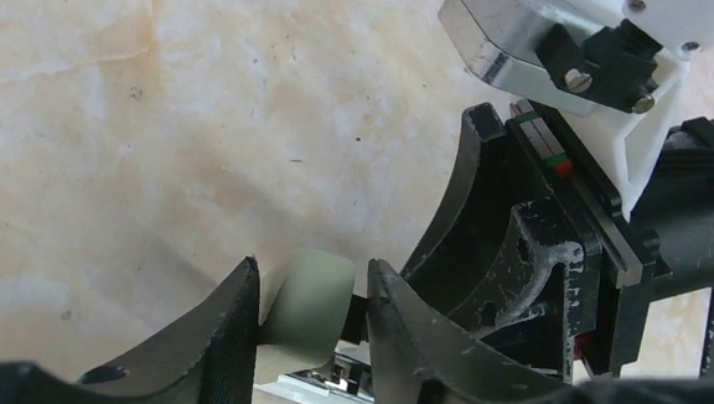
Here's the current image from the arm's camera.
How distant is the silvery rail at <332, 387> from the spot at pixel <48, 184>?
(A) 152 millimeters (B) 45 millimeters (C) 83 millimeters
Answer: A
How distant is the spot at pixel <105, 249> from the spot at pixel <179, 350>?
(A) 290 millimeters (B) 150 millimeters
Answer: B
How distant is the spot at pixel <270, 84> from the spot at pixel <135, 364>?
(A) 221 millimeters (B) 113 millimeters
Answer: A
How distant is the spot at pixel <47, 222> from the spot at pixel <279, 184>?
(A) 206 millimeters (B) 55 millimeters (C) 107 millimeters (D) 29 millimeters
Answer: C
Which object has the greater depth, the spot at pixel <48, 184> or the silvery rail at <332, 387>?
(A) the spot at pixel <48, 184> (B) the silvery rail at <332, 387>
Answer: B
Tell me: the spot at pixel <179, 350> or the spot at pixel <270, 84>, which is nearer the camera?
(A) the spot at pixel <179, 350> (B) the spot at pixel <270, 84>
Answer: A
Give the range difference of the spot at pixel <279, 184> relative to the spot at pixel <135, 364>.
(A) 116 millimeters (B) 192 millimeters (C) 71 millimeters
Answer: B
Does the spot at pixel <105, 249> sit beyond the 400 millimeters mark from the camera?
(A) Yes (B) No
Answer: B
